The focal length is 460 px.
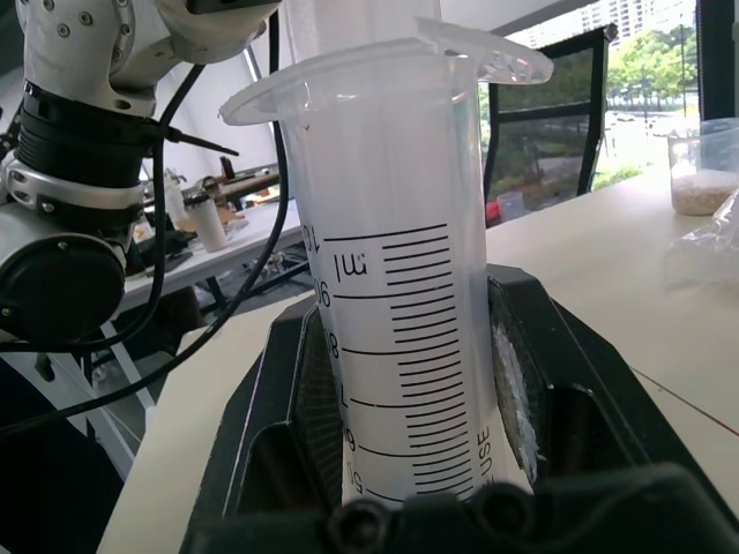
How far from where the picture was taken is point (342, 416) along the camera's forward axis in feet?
0.275

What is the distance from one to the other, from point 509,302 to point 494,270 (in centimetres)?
1.2

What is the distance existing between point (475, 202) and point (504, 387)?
0.104 feet

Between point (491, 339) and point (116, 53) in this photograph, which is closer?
point (491, 339)

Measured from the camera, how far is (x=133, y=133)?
0.738 feet

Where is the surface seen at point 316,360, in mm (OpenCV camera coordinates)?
(-8, 14, 75)

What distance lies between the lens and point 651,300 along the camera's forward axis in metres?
0.380

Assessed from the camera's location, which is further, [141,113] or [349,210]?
[141,113]

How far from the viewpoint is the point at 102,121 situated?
8.34 inches

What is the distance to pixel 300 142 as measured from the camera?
0.240 ft

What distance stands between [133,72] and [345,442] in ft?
0.655

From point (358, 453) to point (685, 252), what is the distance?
0.460 metres

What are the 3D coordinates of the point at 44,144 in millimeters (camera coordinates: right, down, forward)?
(-146, -60, 207)

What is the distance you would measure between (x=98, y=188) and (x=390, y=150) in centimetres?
20.9

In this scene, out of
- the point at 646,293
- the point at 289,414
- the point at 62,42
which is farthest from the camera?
the point at 646,293

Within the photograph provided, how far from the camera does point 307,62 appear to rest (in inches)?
2.68

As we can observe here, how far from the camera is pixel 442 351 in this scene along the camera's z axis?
0.075 m

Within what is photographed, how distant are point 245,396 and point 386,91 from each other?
0.161ft

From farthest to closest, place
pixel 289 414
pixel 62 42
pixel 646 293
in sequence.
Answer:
1. pixel 646 293
2. pixel 62 42
3. pixel 289 414

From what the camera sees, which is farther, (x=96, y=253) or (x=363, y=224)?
(x=96, y=253)

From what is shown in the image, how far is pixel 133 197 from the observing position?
0.794 feet

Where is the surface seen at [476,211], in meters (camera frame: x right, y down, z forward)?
(0.019, -0.011, 0.076)

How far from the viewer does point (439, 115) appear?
0.230 ft
